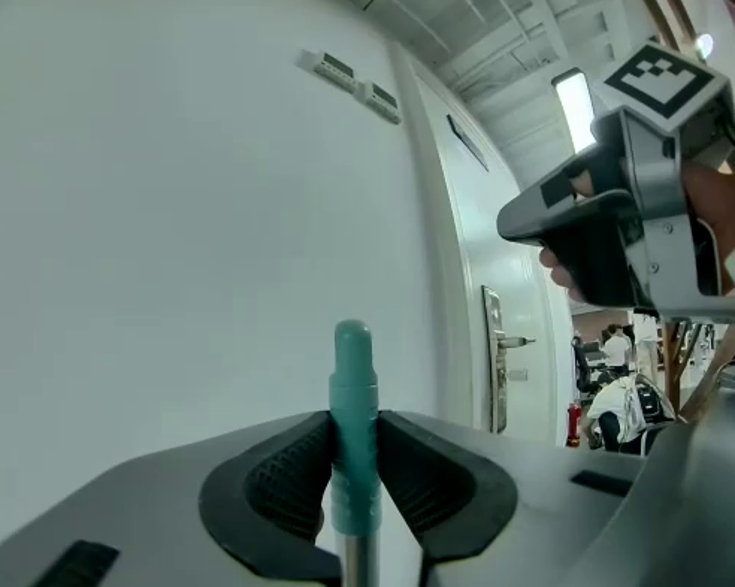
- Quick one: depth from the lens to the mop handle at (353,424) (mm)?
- About 93 millimeters.
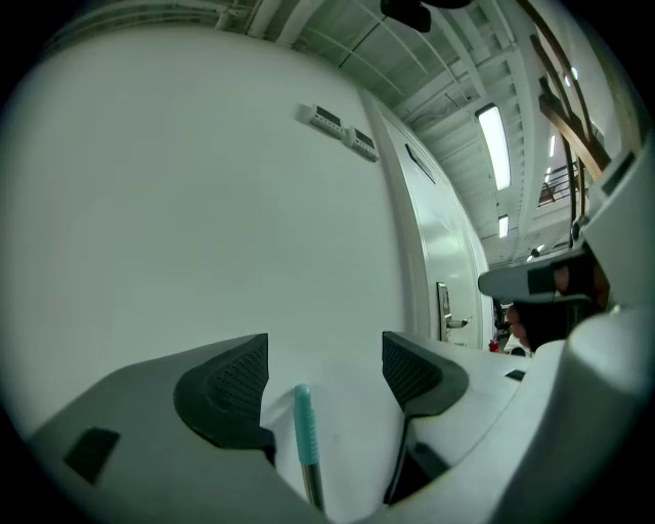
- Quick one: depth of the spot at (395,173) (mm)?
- About 396 millimeters.
